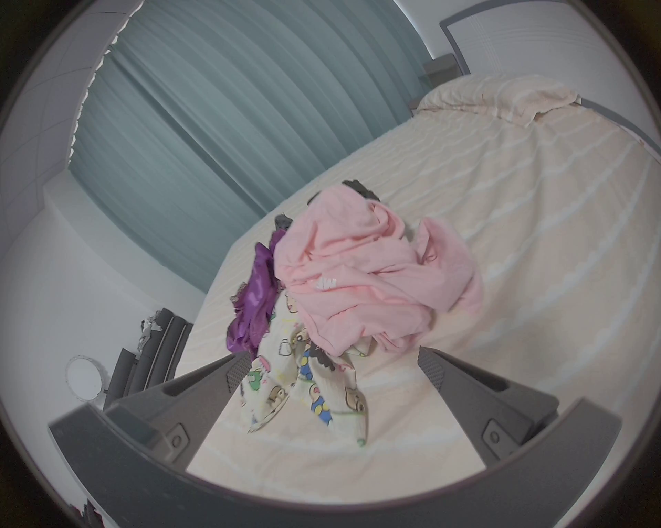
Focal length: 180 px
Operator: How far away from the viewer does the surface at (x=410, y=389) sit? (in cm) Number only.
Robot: 15.5
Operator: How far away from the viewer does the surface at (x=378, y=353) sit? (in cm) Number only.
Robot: 20.2
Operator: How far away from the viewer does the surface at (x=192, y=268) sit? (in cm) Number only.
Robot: 183.1
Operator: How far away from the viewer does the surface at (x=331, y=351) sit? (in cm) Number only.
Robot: 18.4
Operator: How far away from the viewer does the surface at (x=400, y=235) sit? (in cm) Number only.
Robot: 24.3
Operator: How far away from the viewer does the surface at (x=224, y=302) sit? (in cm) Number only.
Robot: 63.1
